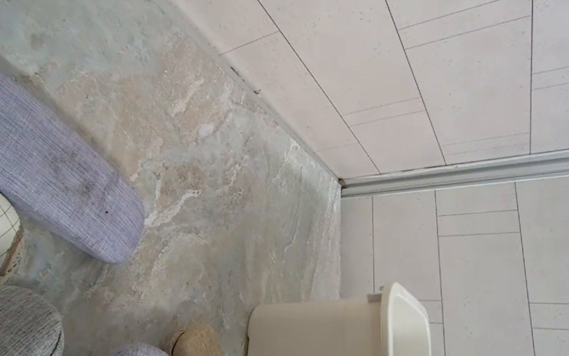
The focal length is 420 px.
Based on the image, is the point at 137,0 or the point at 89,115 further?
the point at 137,0

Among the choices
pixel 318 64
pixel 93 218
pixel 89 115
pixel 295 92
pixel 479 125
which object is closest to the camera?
pixel 93 218

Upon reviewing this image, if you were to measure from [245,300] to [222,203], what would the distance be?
0.374 feet

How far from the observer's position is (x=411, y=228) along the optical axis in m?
0.839

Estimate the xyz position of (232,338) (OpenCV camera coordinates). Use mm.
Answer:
(-60, 169, 467)

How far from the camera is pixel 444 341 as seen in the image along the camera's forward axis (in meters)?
0.754

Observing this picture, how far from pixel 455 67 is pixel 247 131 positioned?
0.276 m

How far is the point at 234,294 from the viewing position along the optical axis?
480mm

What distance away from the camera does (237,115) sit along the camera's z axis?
52.9 cm

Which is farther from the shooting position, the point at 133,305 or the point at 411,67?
the point at 411,67

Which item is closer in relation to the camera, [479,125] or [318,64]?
[318,64]

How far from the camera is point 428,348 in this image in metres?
0.577

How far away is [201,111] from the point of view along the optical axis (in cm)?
46.4

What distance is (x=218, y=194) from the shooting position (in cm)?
47.4

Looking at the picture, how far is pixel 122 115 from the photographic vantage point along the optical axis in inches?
14.07

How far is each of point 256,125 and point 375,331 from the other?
0.937ft

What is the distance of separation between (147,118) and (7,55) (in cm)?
13.0

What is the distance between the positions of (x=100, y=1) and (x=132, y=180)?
0.146 m

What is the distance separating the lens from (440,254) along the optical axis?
80.1 cm

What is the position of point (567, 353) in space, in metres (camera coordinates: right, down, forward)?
(0.427, 0.251, 0.680)

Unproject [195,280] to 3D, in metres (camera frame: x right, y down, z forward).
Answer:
(-0.092, 0.098, 0.420)

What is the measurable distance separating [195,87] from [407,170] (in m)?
0.517

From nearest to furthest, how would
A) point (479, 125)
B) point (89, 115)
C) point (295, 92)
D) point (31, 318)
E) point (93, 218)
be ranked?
point (31, 318) → point (93, 218) → point (89, 115) → point (295, 92) → point (479, 125)
